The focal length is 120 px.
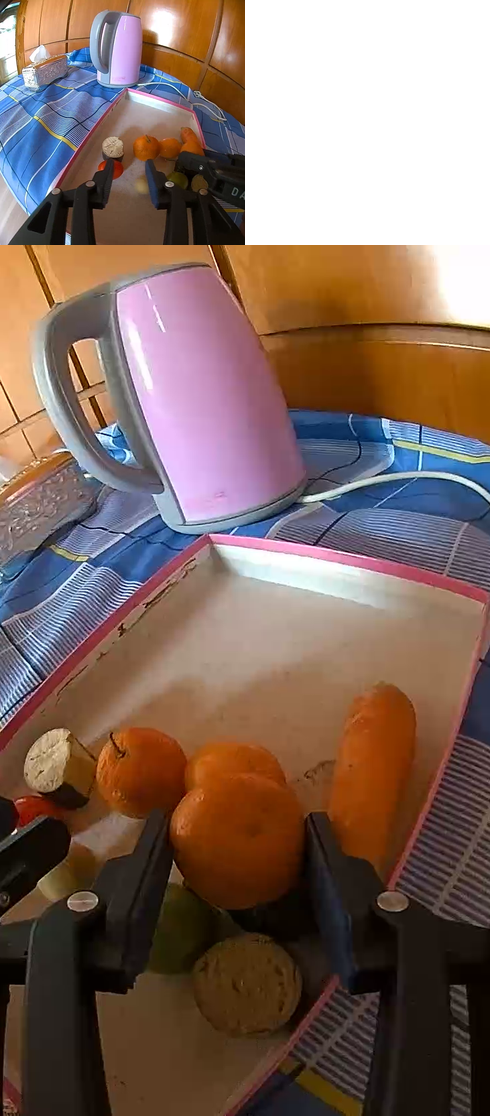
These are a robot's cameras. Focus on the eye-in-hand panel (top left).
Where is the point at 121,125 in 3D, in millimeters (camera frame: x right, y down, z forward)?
(-1, 7, 218)

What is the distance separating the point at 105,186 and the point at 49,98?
30.3 cm

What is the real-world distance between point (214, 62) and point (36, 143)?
0.637 metres

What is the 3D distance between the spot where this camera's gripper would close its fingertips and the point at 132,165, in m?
0.036

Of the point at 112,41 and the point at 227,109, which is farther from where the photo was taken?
the point at 227,109

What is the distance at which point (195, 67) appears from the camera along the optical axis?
0.389 metres

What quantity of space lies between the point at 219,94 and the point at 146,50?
395 mm

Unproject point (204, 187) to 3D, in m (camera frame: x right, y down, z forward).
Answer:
(0.111, 0.086, 0.109)

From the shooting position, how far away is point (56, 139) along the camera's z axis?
0.175 metres

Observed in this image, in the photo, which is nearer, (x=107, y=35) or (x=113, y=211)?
(x=113, y=211)

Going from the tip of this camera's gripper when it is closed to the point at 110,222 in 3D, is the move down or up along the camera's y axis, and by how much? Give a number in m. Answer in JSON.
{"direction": "down", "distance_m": 0.067}

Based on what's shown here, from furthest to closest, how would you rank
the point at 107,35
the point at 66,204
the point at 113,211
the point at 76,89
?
the point at 76,89
the point at 107,35
the point at 113,211
the point at 66,204

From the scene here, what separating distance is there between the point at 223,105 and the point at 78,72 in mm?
691

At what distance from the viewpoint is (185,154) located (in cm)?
11.7

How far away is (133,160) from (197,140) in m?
0.122

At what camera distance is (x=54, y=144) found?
0.547 ft

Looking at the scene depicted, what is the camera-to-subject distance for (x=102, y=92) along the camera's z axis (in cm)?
32.0

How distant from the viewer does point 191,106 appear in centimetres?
30.2

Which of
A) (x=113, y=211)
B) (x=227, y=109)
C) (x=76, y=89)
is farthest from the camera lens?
(x=227, y=109)

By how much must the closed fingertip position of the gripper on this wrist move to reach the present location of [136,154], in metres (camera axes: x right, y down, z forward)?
(0.012, -0.001, 0.026)

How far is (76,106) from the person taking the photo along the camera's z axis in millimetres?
246

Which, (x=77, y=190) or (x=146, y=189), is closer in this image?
(x=77, y=190)

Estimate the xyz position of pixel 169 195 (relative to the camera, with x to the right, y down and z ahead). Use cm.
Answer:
(3.2, 5.0, 6.3)

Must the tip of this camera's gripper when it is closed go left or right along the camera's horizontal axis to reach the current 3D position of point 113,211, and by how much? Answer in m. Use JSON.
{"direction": "left", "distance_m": 0.018}

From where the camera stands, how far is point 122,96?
0.879 ft

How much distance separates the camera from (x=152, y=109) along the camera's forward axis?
27.5 cm

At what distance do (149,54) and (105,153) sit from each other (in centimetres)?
47.6
